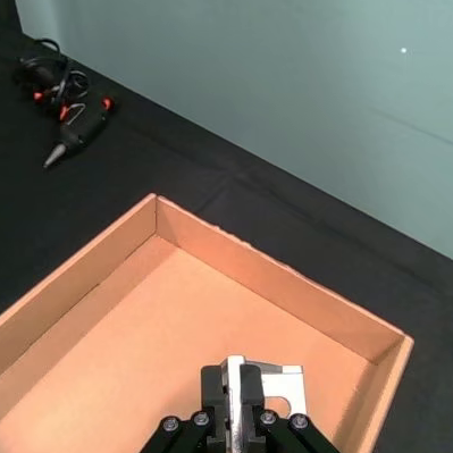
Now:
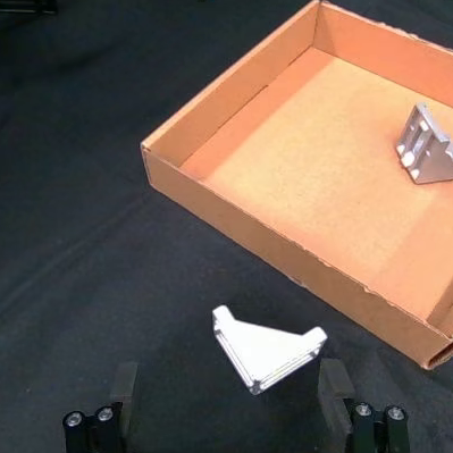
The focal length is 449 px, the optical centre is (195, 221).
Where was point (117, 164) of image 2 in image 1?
out of view
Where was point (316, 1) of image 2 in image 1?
[152, 196]
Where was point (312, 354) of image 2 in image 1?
out of view
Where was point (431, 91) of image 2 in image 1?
[271, 296]
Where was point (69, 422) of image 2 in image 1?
on the gripper
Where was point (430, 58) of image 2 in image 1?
[265, 267]
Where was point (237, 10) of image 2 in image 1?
[86, 184]
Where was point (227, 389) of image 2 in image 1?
out of view
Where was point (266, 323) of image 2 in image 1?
out of view
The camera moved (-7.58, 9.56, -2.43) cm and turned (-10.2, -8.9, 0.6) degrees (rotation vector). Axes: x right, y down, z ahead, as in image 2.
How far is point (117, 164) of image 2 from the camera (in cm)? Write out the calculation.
Match in image 1: out of view, so can't triangulate
Estimated depth: about 31.9 cm
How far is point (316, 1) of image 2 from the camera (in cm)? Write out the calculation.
Match in image 1: (152, 196)
Lens distortion: small
Corrected for the turn = (152, 196) rotated by (10.2, 8.9, -0.6) degrees = (221, 114)
Shift in y = 114 - 1 = 113 px
Pixels from centre = 114 - 221 = -107 px
Depth = (focal length * move down - pixels from centre * move ahead) / shift = (449 * 9.56 - (-107) * (-2.43)) / 113 = (4292.44 - 260.01) / 113 = 4032.43 / 113 = 35.7 cm
